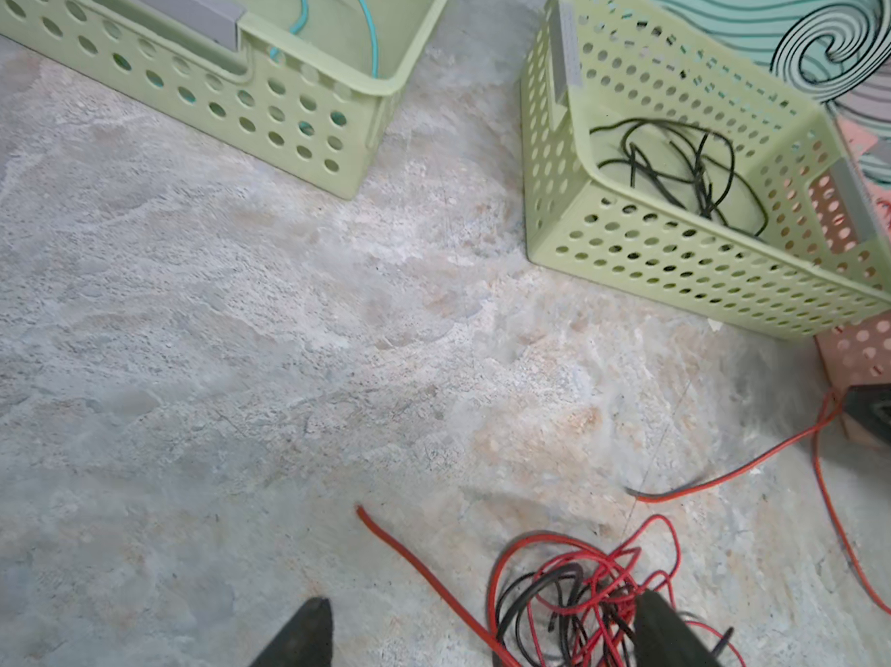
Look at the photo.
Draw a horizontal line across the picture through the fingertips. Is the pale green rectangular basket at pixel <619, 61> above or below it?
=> Above
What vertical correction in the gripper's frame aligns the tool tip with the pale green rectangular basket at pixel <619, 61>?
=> 12.1 centimetres up
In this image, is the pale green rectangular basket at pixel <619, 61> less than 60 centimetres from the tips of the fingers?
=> Yes
